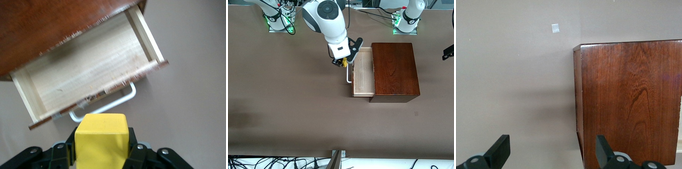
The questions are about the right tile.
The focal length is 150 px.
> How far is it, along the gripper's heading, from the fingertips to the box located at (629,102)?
The approach depth from the fingertips to the box located at (629,102) is about 20.3 cm.
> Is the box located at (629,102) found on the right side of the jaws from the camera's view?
Yes.
